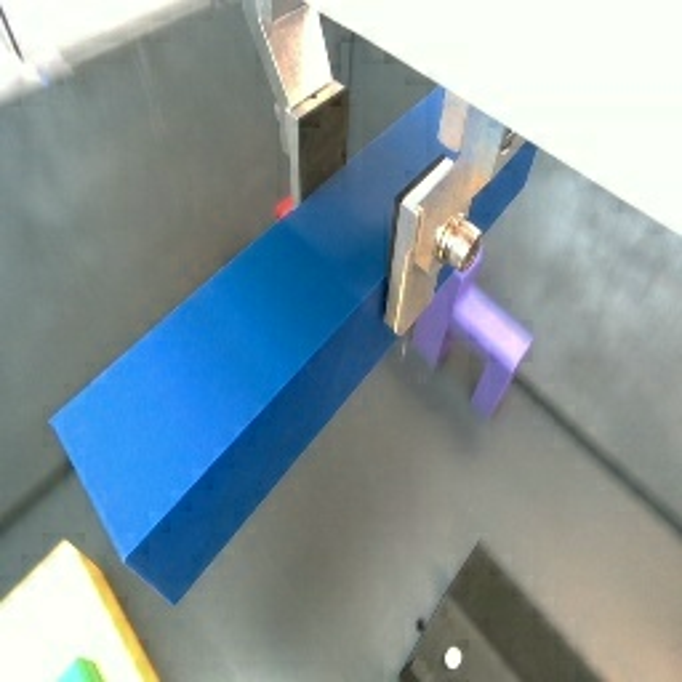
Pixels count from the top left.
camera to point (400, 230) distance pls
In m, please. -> The camera is 0.122 m from point (400, 230).
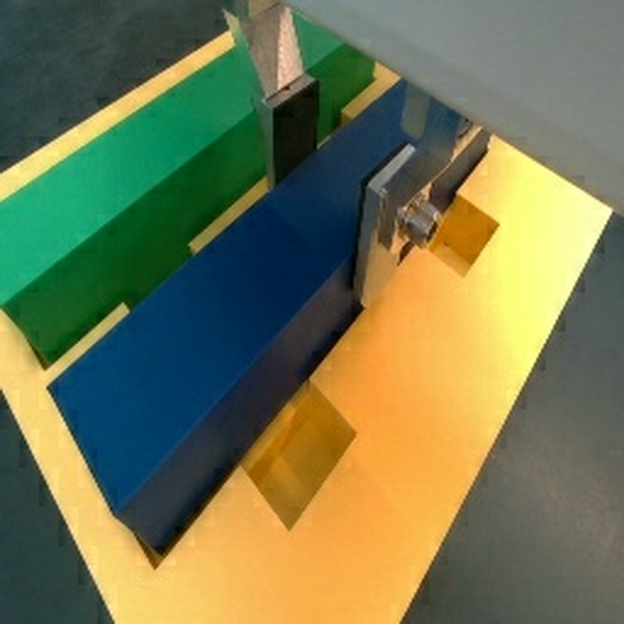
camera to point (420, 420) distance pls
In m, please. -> The camera is 0.131 m from point (420, 420).
